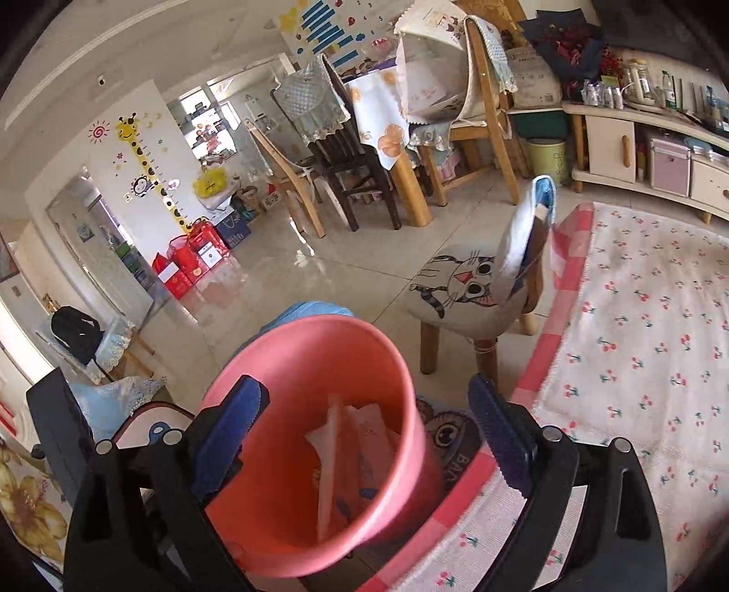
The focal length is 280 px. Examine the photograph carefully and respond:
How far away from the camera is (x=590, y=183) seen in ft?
3.298

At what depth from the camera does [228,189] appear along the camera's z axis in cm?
258.5

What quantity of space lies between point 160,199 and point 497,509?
3.333m

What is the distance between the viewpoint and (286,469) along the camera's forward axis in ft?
0.897

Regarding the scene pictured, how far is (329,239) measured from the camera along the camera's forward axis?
5.647 feet

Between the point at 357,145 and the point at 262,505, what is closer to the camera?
the point at 262,505

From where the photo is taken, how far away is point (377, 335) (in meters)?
0.208

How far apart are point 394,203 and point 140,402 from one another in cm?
134.0

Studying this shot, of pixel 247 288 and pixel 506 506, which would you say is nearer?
pixel 506 506

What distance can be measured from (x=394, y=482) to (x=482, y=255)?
57.0cm

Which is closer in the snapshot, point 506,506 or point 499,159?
point 506,506

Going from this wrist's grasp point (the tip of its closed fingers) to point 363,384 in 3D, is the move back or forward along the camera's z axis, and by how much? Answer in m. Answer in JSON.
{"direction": "forward", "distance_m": 0.143}

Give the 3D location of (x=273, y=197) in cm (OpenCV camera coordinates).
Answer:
(-117.0, -131.4, 323.5)

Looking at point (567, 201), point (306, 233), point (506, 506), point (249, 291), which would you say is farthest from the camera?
point (306, 233)

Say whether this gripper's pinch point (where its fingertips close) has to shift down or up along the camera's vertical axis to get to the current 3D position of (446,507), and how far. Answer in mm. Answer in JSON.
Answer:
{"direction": "down", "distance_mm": 97}

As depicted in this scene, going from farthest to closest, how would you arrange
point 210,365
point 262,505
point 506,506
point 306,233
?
point 306,233 → point 210,365 → point 262,505 → point 506,506

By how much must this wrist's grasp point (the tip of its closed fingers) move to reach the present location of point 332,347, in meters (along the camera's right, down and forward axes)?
(-0.033, 0.007, 0.134)

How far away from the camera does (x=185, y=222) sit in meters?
2.482

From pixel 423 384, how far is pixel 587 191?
4.064 feet

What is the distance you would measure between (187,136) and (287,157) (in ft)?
8.695

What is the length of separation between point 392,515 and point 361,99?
1236 mm

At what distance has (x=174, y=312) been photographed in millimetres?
2269

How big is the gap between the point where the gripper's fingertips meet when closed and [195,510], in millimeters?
97

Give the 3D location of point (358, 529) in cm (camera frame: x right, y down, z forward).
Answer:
(-0.4, 11.8, 11.0)

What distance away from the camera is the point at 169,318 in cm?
220.3

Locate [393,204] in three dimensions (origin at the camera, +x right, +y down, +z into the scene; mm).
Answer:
(137, -489, 1349)

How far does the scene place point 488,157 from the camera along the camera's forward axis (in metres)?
1.505
